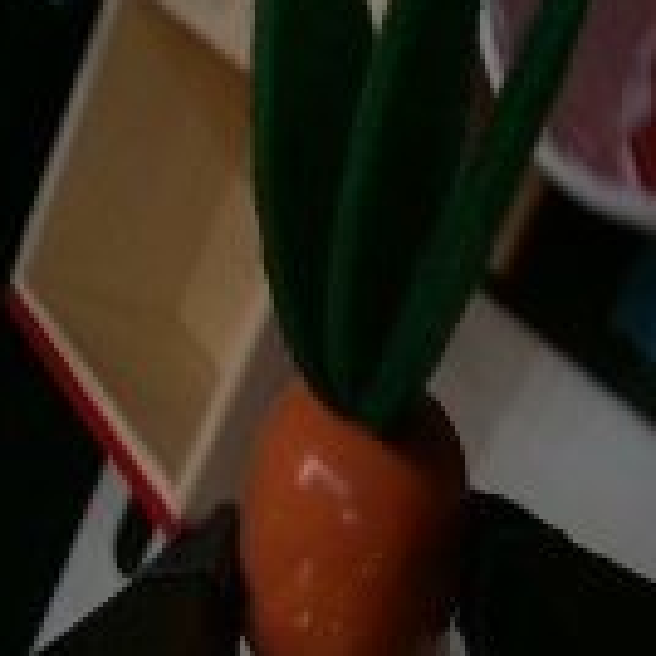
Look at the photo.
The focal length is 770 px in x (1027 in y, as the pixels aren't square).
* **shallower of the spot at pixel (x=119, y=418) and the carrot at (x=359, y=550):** carrot at (x=359, y=550)
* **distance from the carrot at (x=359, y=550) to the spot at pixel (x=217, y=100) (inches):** 11.1
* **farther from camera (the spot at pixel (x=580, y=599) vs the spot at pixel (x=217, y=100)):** spot at pixel (x=217, y=100)
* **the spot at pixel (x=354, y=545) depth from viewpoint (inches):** 4.2
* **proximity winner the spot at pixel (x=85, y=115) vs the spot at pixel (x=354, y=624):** spot at pixel (x=354, y=624)
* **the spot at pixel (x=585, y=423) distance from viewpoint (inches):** 11.6
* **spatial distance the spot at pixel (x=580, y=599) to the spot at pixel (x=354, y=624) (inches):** 1.2
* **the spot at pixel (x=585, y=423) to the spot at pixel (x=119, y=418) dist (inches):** 7.1
